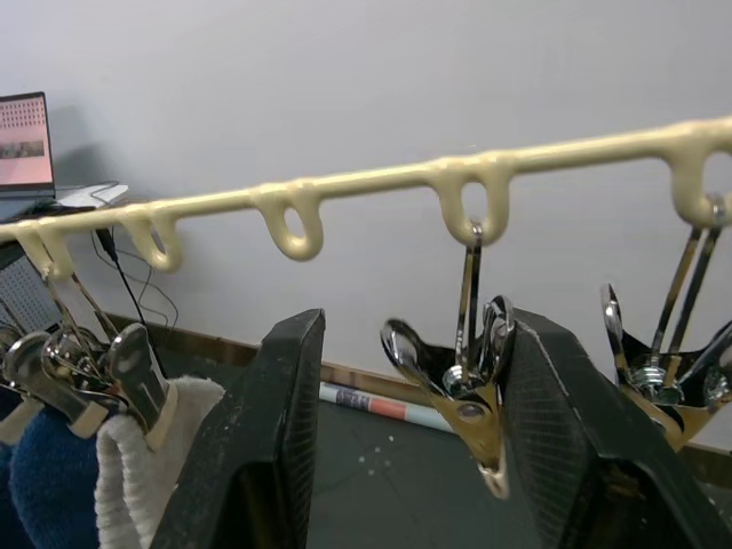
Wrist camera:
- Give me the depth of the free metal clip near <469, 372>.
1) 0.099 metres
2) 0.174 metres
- 1)
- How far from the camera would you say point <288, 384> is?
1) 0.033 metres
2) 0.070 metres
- 2)
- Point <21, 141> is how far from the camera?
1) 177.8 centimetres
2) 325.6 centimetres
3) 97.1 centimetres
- 3)
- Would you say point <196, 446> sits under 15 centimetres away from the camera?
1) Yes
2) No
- 1)
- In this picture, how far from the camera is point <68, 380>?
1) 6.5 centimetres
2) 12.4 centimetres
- 2)
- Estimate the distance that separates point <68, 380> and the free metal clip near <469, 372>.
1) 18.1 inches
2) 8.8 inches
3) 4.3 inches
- 3)
